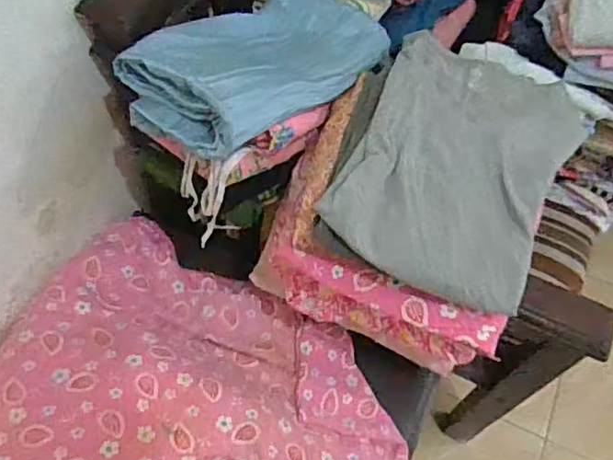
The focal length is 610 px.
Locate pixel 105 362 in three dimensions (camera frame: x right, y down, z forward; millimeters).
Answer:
(-228, 151, 689)

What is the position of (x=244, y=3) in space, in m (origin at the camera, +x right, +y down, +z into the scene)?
(-0.083, -0.304, 0.814)

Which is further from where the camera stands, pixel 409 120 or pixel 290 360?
pixel 290 360

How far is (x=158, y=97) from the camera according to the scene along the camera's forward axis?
596 mm

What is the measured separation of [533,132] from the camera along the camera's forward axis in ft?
2.163

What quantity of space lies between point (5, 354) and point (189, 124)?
1.146 feet

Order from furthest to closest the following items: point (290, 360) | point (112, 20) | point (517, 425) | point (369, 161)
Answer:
point (517, 425) > point (290, 360) > point (112, 20) > point (369, 161)

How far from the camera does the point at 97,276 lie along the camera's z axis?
31.59 inches

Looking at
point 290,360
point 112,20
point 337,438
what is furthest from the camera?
point 290,360

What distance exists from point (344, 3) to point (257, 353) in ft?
1.538

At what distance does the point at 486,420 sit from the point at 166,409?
633 mm

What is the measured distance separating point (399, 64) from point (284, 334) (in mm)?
376

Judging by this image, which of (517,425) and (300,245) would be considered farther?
(517,425)

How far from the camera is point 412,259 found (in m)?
0.568

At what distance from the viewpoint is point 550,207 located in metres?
1.013

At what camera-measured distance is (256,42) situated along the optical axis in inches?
25.76

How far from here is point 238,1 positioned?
80.3 centimetres

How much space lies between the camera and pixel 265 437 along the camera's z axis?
67.2 centimetres

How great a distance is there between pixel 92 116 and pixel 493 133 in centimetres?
48.2

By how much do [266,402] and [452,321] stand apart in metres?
0.254

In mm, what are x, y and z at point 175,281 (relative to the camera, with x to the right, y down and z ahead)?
(-180, 70, 836)

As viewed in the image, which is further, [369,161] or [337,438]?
[337,438]

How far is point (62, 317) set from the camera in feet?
2.358
